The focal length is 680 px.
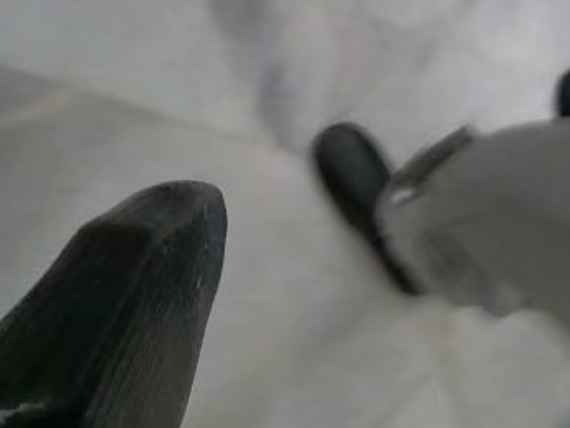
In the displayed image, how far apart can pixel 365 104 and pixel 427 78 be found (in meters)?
0.072

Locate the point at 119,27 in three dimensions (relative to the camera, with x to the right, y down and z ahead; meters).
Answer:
(-0.158, -0.180, 0.668)

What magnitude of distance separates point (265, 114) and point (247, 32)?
0.084 meters

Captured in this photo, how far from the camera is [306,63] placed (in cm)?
67.9

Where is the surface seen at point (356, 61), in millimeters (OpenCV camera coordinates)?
(72, -155, 682)

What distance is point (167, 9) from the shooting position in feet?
2.197

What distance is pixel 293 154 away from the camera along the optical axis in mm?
684

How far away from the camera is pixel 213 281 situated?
10.6cm

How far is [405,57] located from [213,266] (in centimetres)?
62.0

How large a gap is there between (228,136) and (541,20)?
0.359 metres

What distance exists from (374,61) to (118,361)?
649 mm

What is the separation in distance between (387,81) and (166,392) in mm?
635

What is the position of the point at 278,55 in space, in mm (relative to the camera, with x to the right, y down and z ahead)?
(-6, -158, 677)

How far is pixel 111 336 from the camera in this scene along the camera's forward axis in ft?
0.214

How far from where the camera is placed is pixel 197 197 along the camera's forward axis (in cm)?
9.6

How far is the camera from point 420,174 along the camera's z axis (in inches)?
14.75

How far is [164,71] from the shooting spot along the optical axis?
67.2cm

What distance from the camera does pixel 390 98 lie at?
27.02 inches
